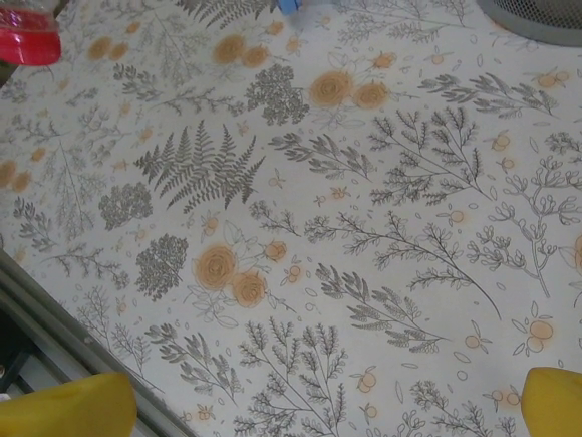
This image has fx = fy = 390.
Fingertips: closer than 55 centimetres to the bottle @ (30, 39)? Reply YES or NO.
YES
